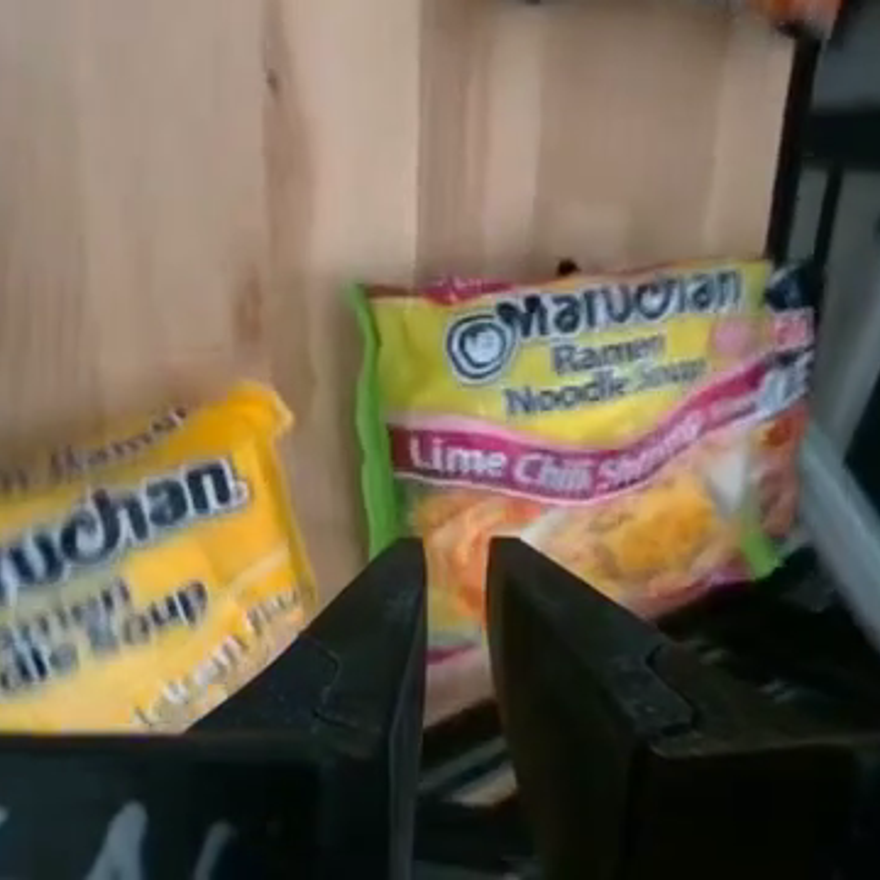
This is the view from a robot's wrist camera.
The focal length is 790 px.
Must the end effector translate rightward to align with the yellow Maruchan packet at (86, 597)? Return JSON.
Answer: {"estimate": false}
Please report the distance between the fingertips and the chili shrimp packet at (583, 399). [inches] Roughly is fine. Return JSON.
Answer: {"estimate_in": 5}
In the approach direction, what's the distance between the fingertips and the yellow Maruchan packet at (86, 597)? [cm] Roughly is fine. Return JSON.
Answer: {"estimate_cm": 5}
